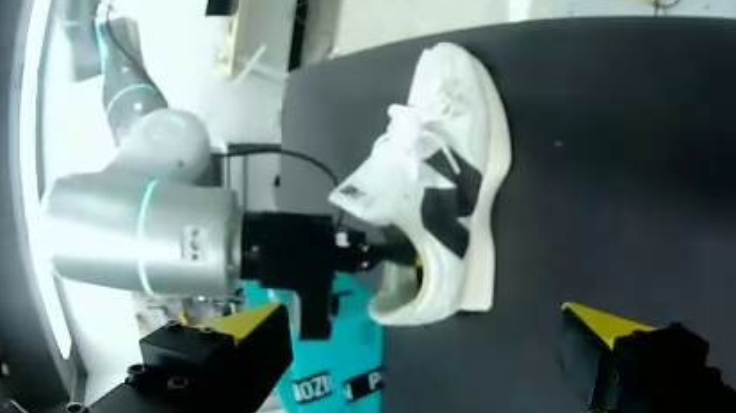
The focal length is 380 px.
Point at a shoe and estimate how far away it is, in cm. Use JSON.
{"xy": [430, 178], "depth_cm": 34.6}
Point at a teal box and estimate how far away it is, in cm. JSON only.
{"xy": [330, 387], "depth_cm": 52.2}
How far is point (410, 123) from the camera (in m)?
0.35
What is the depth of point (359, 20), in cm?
230.3
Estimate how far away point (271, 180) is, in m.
3.18
